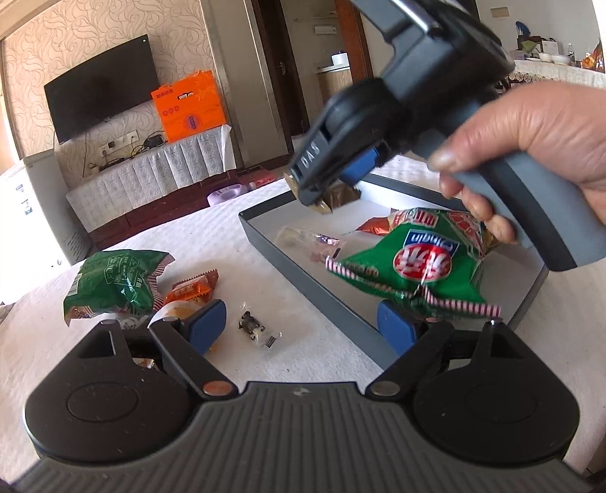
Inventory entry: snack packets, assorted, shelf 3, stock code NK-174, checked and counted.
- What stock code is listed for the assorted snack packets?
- The stock code listed is NK-174.
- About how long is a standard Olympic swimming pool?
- An Olympic swimming pool is 50 metres long.
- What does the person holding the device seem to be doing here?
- Sorting snacks with a box
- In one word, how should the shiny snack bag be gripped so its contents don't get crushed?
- Gently
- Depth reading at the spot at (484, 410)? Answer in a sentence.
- The distance from the camera to the spot at (484, 410) is 4.3 cm.
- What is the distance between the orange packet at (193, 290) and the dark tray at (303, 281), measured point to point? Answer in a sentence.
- Measured point to point, the orange packet at (193, 290) and the dark tray at (303, 281) are 10.7 cm apart.
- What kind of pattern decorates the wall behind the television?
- Swirling floral pattern
